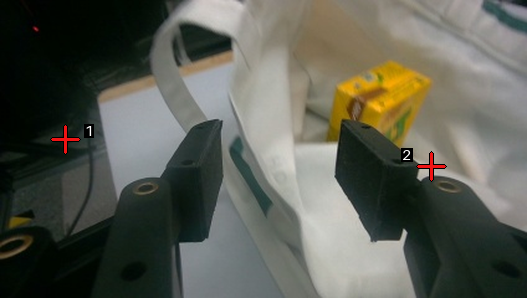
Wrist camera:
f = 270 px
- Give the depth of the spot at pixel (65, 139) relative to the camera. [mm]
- 1300 mm
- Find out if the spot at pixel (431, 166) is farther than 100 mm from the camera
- Yes
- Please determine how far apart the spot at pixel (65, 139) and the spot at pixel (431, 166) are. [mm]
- 1536 mm
